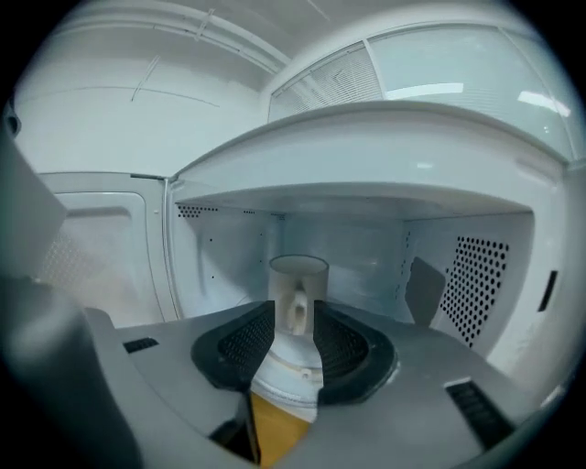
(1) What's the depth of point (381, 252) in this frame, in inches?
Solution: 9.8
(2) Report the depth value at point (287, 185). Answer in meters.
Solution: 0.065
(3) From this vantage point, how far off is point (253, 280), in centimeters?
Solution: 29.3
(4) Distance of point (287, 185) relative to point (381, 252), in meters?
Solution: 0.264
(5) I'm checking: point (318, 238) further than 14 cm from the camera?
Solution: Yep.
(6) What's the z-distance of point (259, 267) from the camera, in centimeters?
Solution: 31.4
